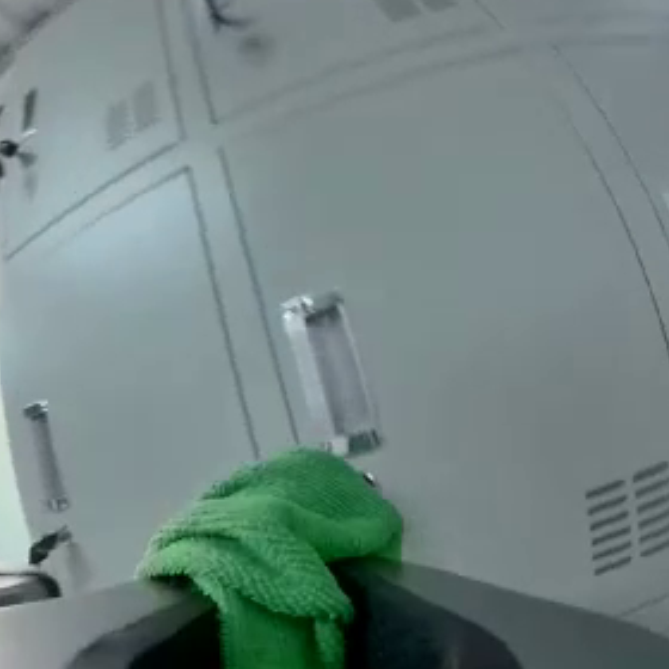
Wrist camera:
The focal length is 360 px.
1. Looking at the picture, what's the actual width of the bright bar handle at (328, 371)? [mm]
Roughly 40 mm
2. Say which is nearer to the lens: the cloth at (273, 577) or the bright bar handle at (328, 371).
The cloth
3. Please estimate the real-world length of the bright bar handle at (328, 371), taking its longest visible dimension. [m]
Roughly 0.11 m
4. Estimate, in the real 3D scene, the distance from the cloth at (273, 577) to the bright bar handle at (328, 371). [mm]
Roughly 169 mm
